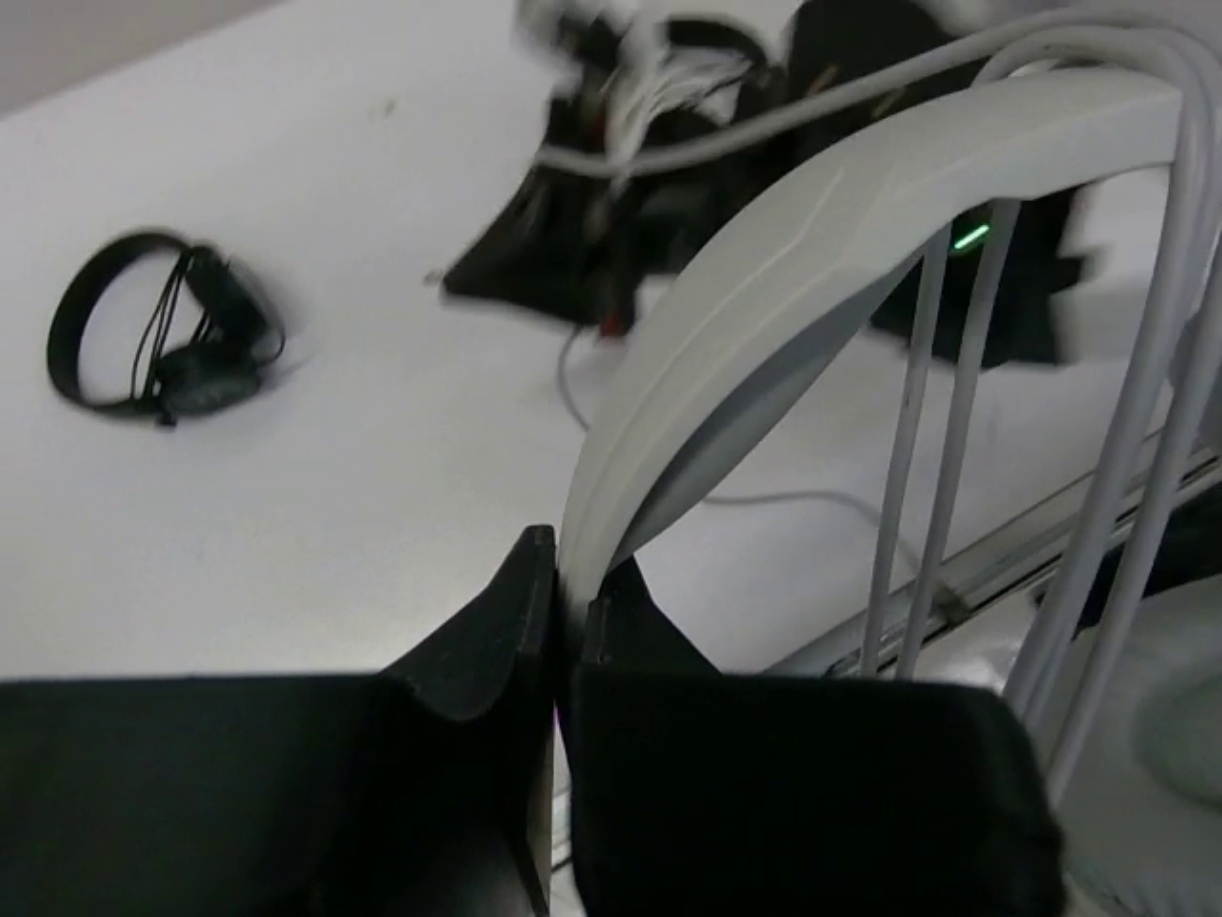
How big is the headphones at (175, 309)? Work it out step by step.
Actual size ≈ 13.1 cm
Endpoints: (140, 417), (197, 245)
Size in pixels = sqrt((197 - 140)^2 + (417 - 245)^2) = 181 px
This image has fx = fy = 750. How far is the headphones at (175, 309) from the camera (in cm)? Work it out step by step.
Distance = focal length * actual size / size in pixels = 750 * 13.1 / 181 = 54.3 cm
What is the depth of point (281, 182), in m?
0.616
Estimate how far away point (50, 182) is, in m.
0.609
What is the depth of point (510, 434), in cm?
57.3
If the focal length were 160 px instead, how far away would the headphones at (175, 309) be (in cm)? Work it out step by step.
Distance = focal length * actual size / size in pixels = 160 * 13.1 / 181 = 11.6 cm
